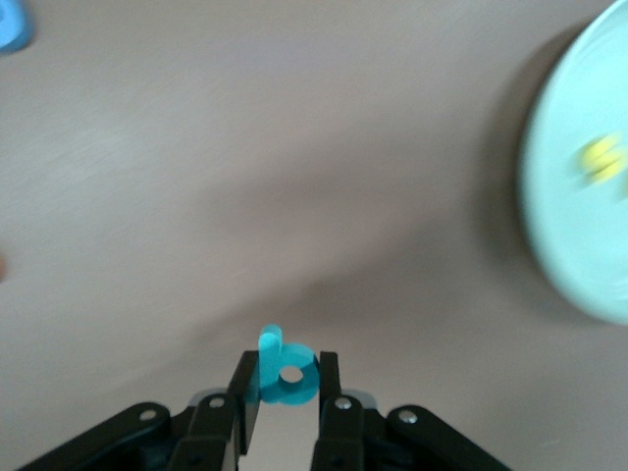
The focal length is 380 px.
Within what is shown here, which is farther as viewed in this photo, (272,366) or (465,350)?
(465,350)

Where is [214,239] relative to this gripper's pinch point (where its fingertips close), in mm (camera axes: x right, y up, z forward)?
(-46, 58, 46)

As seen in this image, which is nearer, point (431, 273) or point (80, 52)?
point (80, 52)

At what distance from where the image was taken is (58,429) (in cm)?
21.5

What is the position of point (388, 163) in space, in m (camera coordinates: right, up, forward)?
(0.041, 0.042, 0.217)

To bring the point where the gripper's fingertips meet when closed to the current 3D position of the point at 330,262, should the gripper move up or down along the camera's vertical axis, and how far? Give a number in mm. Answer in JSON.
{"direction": "up", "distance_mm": 45}

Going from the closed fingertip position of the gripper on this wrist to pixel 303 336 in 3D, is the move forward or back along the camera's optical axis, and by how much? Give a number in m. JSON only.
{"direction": "forward", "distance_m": 0.065}

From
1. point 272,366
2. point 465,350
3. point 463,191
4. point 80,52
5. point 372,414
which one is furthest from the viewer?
point 465,350

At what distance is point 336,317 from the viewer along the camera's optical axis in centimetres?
23.0

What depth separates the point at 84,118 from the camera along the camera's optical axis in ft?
0.621

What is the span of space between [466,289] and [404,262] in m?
0.046

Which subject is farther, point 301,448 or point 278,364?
point 301,448

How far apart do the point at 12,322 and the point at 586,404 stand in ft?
1.223

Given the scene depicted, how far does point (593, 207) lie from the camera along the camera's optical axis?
236 millimetres

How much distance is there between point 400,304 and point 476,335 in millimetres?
58

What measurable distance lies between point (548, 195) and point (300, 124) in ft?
0.498

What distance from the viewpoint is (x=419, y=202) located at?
22.4cm

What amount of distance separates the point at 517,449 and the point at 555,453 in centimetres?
3.3

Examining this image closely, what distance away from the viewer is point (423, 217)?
226 mm

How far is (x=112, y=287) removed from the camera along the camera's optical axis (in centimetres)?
20.6

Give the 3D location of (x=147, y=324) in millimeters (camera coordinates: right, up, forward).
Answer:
(-95, -49, 212)

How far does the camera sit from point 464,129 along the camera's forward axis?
22.0 centimetres

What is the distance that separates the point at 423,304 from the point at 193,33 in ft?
0.654

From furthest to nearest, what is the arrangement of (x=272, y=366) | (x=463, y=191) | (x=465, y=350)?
(x=465, y=350), (x=463, y=191), (x=272, y=366)

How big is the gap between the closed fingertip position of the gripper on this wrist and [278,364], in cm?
1.7

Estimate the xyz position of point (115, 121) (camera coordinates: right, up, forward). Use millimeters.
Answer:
(-102, 59, 192)

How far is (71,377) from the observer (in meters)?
0.211
